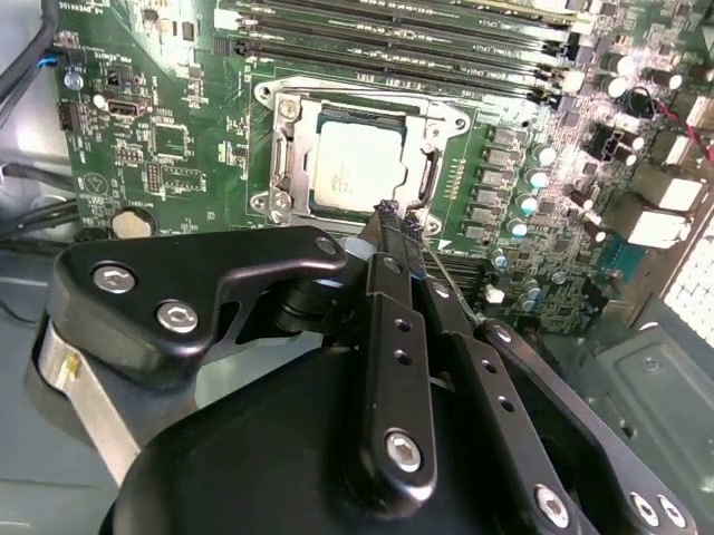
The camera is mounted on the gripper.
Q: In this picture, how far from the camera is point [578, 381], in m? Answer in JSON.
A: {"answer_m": 0.236}
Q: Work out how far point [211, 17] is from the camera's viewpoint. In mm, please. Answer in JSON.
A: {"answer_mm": 189}
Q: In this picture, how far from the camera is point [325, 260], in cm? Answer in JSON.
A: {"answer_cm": 10.7}
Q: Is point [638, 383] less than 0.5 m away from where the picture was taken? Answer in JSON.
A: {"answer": true}
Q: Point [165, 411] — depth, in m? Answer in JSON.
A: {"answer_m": 0.068}
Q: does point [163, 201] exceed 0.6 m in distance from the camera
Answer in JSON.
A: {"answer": false}
